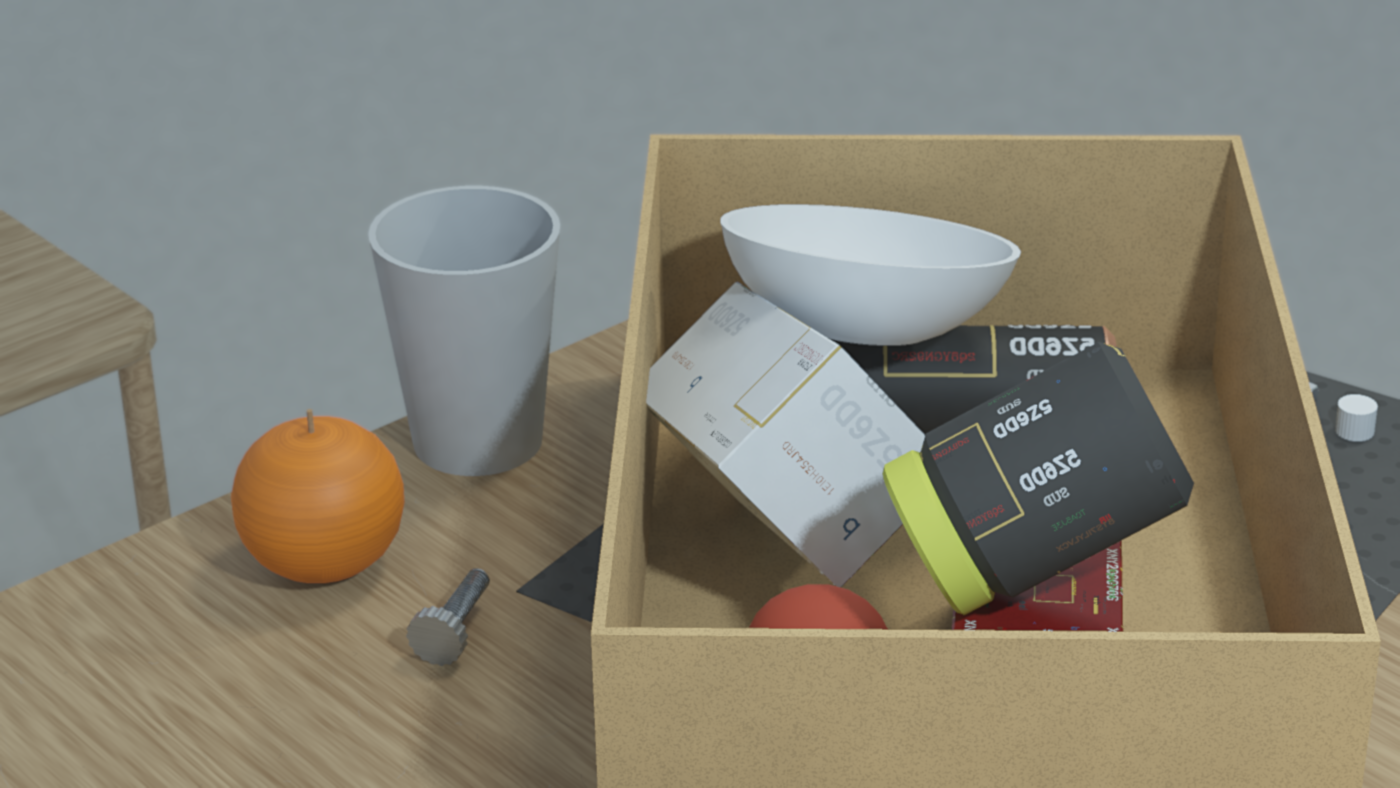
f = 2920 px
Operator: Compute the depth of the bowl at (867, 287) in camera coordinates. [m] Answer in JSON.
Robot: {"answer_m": 1.167}
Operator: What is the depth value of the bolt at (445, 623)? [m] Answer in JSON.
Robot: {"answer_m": 1.149}
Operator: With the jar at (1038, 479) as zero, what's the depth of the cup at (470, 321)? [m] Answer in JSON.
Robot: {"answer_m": 0.223}
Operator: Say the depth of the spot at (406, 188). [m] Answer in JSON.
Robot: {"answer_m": 3.599}
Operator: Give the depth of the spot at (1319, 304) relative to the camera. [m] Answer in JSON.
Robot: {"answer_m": 3.313}
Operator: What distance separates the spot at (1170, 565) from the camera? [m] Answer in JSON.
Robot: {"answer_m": 1.207}
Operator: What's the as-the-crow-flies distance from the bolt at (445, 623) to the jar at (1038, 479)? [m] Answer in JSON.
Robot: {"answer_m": 0.266}
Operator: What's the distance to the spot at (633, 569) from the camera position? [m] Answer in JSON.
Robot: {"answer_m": 1.126}
